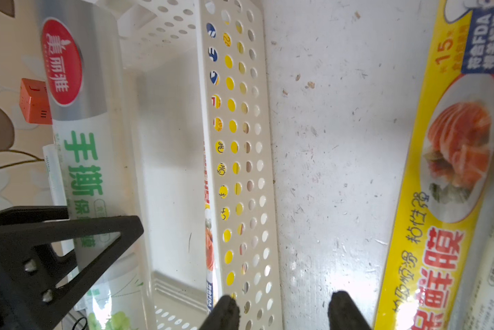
[INFO] remaining fingertip advance to the shallow white plastic basket located at (179, 100): 0.219 metres
[INFO] the shallow white plastic basket located at (179, 100) left or right of hand: left
[INFO] gripper-frame vertical shift to the shallow white plastic basket located at (179, 100): up 0.044 metres
